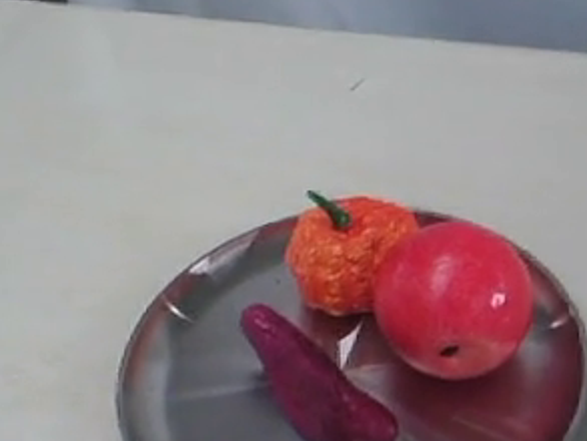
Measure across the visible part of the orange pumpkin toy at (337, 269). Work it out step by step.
True span ≈ 7.6 cm
Opposite edges: (319, 310), (370, 196)
Apparent span = √((370 - 319)² + (310 - 196)²) = 125 px
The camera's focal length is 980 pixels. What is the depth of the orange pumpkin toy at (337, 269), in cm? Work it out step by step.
Distance = focal length × true span / apparent span = 980 × 7.6 / 125 = 59.6 cm
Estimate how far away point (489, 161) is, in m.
0.679
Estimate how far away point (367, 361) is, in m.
0.567
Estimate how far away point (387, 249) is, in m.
0.568
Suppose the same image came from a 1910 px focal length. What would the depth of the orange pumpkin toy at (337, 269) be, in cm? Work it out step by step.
Distance = focal length × true span / apparent span = 1910 × 7.6 / 125 = 116.1 cm
